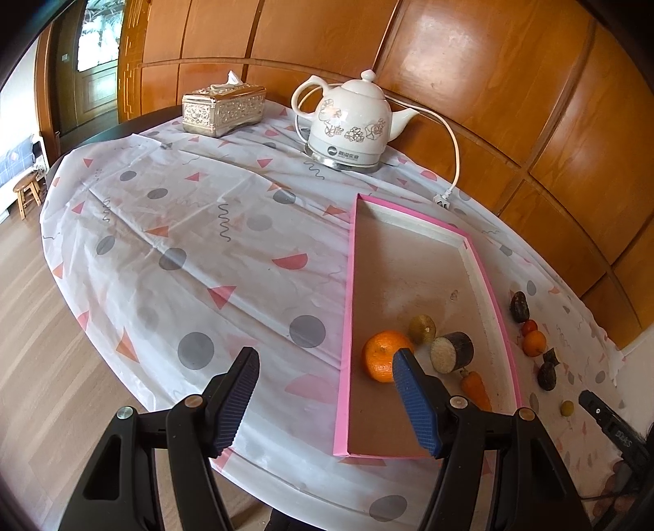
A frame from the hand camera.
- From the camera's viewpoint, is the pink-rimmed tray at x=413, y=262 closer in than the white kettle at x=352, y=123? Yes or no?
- Yes
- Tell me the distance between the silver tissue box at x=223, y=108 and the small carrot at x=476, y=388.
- 59.5cm
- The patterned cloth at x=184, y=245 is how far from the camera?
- 22.9cm
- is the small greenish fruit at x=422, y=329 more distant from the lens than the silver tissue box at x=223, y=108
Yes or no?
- No
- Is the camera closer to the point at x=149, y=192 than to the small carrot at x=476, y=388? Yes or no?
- No
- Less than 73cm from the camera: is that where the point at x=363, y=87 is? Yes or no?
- Yes
